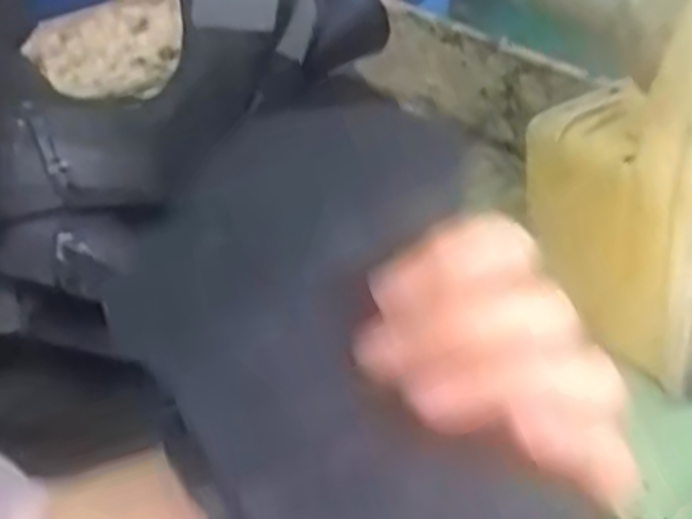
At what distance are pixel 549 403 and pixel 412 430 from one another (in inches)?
1.30

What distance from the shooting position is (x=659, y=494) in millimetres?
445

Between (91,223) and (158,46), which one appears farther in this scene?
(158,46)

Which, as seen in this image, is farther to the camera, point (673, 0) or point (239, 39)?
point (239, 39)

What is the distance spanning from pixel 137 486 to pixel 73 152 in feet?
0.850

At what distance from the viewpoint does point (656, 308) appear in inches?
18.66

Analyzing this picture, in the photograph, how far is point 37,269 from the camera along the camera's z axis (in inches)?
18.20

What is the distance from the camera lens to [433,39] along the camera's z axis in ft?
2.551

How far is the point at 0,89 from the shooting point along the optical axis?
493mm

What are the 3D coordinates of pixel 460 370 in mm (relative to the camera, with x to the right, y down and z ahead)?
(26, 25, 225)

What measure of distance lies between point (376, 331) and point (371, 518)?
0.042 meters

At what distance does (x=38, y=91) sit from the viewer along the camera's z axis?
1.637 ft

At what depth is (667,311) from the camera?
469 mm

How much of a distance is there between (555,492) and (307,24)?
1.026 ft

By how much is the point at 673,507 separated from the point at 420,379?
0.873 ft

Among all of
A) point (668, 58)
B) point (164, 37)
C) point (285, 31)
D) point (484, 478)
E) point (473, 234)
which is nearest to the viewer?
point (484, 478)

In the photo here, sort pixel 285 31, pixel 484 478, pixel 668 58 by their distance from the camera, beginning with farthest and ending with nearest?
pixel 285 31, pixel 668 58, pixel 484 478

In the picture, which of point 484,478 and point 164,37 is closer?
point 484,478

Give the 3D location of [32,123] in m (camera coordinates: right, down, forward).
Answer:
(-0.147, -0.064, 0.475)

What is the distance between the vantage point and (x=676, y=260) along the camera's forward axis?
456 mm

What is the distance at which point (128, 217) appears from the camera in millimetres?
460

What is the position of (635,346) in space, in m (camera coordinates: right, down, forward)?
(0.145, 0.043, 0.492)

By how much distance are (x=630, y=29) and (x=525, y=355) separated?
0.864 ft
